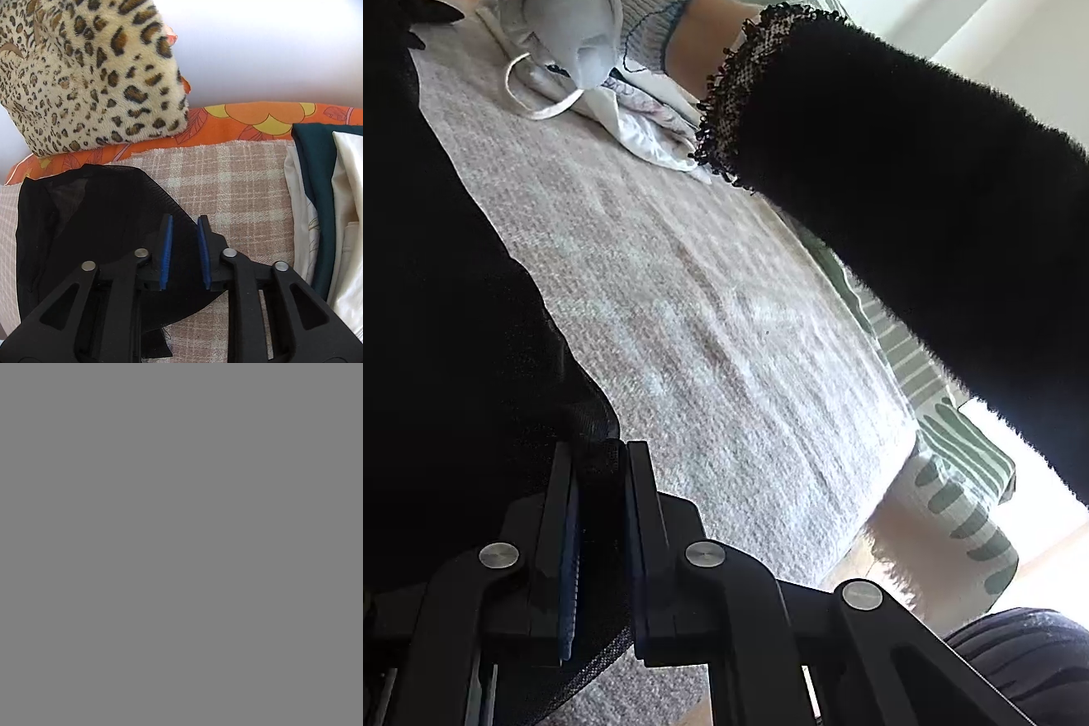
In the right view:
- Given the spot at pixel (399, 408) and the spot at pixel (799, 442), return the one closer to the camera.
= spot at pixel (399, 408)
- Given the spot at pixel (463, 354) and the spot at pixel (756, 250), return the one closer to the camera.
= spot at pixel (463, 354)
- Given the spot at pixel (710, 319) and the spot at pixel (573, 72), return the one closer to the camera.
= spot at pixel (573, 72)
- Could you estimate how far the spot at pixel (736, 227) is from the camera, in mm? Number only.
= 473
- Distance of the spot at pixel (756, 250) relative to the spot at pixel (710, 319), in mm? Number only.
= 199
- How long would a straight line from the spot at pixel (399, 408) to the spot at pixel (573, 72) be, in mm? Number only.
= 204
